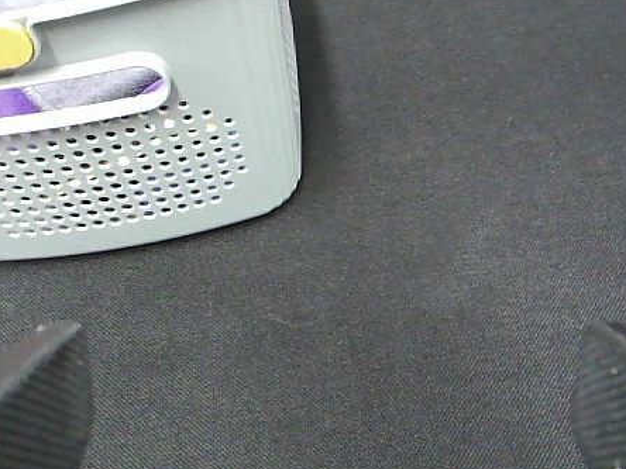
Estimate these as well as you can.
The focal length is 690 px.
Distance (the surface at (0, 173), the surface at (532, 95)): 0.325 meters
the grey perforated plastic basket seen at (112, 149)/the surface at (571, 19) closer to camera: the grey perforated plastic basket seen at (112, 149)
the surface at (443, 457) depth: 0.330 meters
